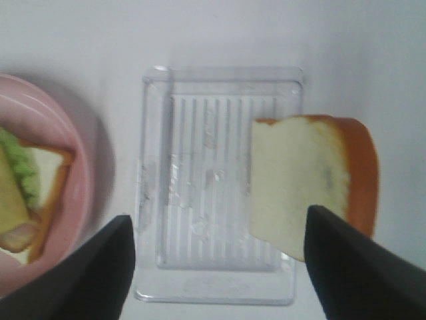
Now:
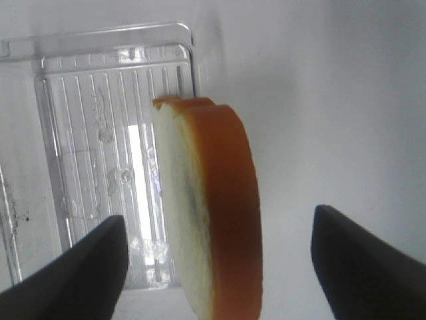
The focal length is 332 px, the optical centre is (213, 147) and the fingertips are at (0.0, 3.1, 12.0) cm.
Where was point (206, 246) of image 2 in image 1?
[342, 198]
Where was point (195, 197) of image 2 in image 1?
[331, 171]
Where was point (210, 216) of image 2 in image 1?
[350, 179]
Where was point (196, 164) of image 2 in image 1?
[339, 149]
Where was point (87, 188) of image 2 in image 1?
[186, 182]
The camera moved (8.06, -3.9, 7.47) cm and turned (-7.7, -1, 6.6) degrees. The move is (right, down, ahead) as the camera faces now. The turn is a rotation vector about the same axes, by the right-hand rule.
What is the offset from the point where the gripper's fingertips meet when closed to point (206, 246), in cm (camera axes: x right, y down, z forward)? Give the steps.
Same point in image 1: (342, 198)
Lens distortion: small
Without the rotation = (342, 198) rotated by (7.7, 1, -6.6) degrees = (350, 138)
Disparity in x = 350 - 206 = 144 px
Pixels from centre = 350 - 213 = 137 px
Depth = (focal length × move right - pixels from centre × move ahead) / disparity = (332 × 8.06 - 137 × 7.47) / 144 = (2675.92 - 1023.39) / 144 = 1652.53 / 144 = 11.5 cm
Right of the camera = (x - centre x) × depth / focal length = (206 - 213) × 11.5 / 332 = -0.2 cm
Down from the camera = (y - centre y) × depth / focal length = (246 - 147) × 11.5 / 332 = 3.4 cm
From the fingertips = (right, down, depth) - fingertips = (-0.2, 3.4, 11.5) - (0.0, 3.1, 12.0) = (-0.2, 0.3, -0.5) cm
If I closed now, would that point be between the fingertips? yes
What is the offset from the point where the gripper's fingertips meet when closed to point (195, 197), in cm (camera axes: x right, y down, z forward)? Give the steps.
Same point in image 1: (331, 171)
Lens distortion: small
Without the rotation = (331, 171) rotated by (7.7, 1, -6.6) degrees = (337, 112)
Disparity in x = 337 - 195 = 142 px
Pixels from centre = 337 - 213 = 124 px
Depth = (focal length × move right - pixels from centre × move ahead) / disparity = (332 × 8.06 - 124 × 7.47) / 142 = (2675.92 - 926.28) / 142 = 1749.64 / 142 = 12.3 cm
Right of the camera = (x - centre x) × depth / focal length = (195 - 213) × 12.3 / 332 = -0.7 cm
Down from the camera = (y - centre y) × depth / focal length = (197 - 147) × 12.3 / 332 = 1.9 cm
From the fingertips = (right, down, depth) - fingertips = (-0.7, 1.9, 12.3) - (0.0, 3.1, 12.0) = (-0.7, -1.2, 0.3) cm
If I closed now, would that point be between the fingertips? maybe
